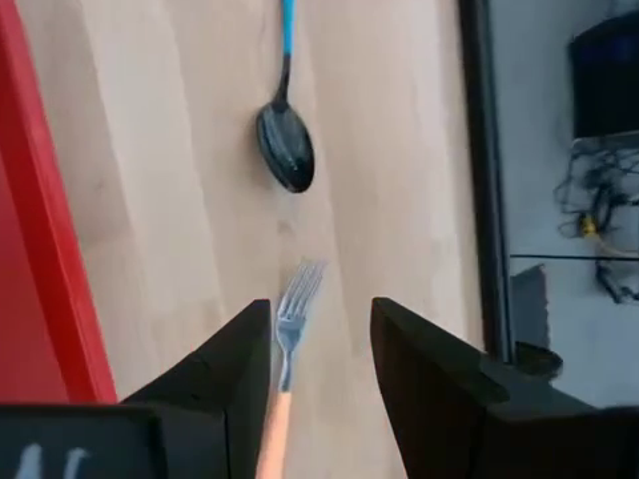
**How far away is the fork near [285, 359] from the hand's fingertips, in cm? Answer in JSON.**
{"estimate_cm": 19.0}

